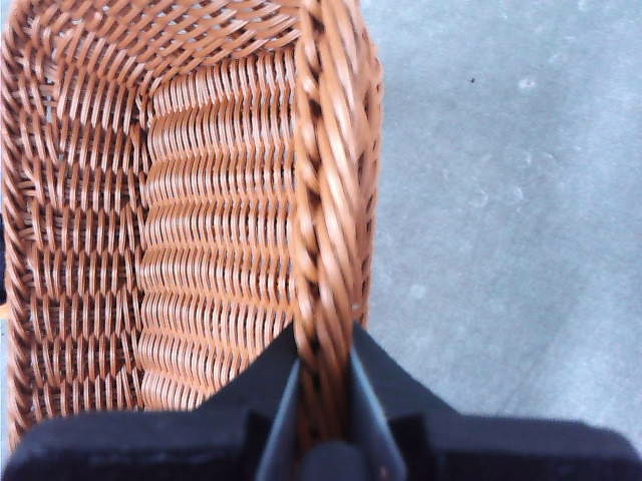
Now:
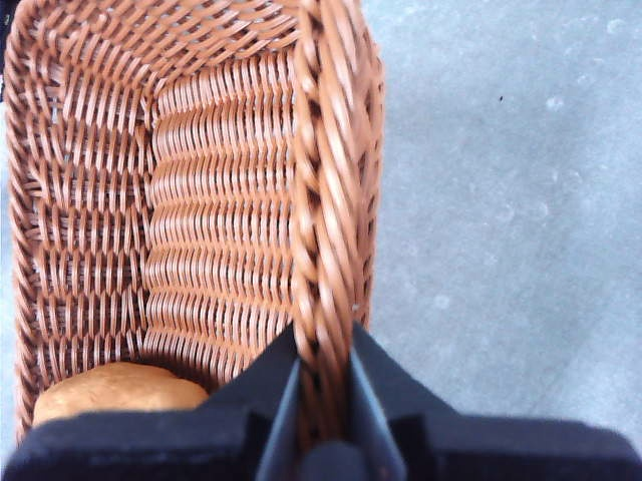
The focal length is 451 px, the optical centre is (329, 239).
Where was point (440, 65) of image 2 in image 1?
[410, 48]
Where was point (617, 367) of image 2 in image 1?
[594, 351]
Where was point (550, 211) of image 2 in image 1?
[524, 195]
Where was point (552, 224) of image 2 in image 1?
[526, 209]
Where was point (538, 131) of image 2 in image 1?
[510, 114]
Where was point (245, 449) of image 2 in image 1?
on the gripper
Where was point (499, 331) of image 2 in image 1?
[475, 319]
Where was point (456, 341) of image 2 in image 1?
[433, 330]
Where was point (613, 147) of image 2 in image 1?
[586, 128]
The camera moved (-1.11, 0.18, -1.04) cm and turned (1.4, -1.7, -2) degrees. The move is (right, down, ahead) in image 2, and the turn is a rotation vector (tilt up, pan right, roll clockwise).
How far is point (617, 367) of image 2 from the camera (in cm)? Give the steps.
Same point in image 1: (594, 351)
Lens distortion: small
With the camera's turn undone = (594, 351) rotated by (-1.4, 1.7, 2) degrees = (610, 375)
Shift in y = 375 - 367 = 8 px, too small to triangulate
Depth by eye ~ 30.2 cm
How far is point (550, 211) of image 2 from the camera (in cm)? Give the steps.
Same point in image 1: (524, 195)
Lens distortion: small
With the camera's turn undone = (524, 195) rotated by (-1.4, 1.7, 2) degrees = (541, 213)
Shift in x = 541 - 550 = -9 px, too small to triangulate
Depth by eye ~ 34.0 cm
